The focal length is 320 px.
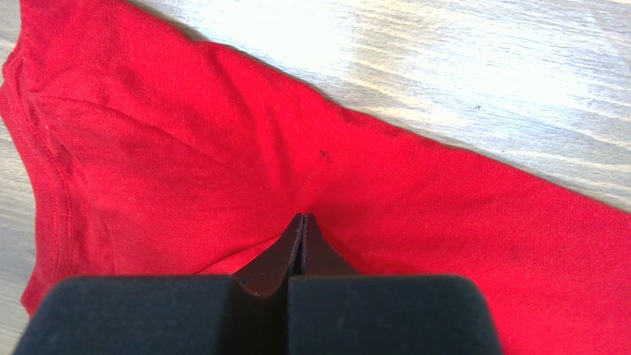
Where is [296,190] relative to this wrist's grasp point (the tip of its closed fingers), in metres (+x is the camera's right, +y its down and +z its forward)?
(-0.006, -0.015, 0.017)

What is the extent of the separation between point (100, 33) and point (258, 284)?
0.475ft

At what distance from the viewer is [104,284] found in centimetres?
3.4

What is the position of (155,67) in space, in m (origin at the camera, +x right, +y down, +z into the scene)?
(-0.077, -0.053, 0.152)

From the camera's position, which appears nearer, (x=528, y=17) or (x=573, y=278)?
(x=528, y=17)

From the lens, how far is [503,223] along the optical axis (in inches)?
6.00

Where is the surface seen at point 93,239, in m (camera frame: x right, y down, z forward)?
(-0.141, 0.038, 0.201)

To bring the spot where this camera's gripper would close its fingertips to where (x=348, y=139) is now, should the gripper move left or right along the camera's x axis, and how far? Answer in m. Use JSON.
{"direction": "right", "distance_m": 0.020}

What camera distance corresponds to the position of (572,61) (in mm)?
129

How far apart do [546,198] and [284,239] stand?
122 millimetres

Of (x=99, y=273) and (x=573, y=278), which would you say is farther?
(x=99, y=273)

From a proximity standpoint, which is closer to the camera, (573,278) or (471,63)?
(471,63)

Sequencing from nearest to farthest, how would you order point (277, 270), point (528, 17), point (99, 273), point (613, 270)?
point (277, 270), point (528, 17), point (613, 270), point (99, 273)

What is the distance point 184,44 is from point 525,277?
0.20 meters

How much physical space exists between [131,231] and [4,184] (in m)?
0.09

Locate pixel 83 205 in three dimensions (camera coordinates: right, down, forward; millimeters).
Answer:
(-141, 16, 193)

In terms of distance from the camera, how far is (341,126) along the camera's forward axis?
0.492 ft

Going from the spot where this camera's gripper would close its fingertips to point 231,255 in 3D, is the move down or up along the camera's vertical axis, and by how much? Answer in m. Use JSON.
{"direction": "down", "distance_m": 0.024}

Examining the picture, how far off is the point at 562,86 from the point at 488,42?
3.6cm

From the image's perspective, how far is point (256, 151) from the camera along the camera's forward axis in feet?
0.53

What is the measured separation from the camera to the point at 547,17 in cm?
12.5

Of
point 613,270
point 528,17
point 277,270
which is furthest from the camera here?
point 613,270

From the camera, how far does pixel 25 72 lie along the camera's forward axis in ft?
0.52

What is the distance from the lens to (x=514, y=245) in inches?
6.07

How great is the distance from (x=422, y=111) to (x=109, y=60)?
14.6 centimetres

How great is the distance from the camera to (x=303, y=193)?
0.17 meters

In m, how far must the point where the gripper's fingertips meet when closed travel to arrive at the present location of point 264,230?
0.04
